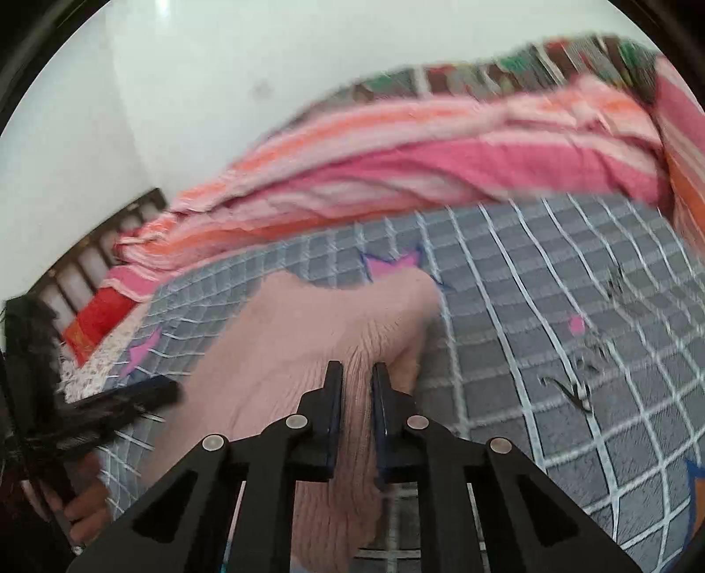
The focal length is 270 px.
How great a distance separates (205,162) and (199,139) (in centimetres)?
10.2

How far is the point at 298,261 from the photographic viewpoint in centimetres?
39.1

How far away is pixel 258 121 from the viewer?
0.67m

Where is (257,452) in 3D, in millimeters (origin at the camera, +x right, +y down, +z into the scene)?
(-27, 41, 63)

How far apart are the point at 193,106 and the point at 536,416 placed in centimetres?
120.6

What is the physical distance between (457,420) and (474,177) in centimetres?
31.4

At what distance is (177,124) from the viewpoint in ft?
2.44

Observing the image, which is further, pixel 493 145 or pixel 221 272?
pixel 221 272

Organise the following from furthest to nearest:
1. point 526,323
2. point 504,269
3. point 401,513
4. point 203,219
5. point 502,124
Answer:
1. point 203,219
2. point 502,124
3. point 504,269
4. point 526,323
5. point 401,513

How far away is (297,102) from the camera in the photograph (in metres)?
0.57

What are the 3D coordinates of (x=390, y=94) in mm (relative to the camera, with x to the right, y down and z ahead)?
(62, -386, 402)

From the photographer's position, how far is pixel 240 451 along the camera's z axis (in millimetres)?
66

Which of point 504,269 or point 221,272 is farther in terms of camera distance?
point 221,272

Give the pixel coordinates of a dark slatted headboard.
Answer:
[97,238]

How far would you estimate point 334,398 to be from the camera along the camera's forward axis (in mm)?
95

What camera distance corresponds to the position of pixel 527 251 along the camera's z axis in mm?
257

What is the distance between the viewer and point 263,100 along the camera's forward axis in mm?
614

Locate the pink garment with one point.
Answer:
(287,353)
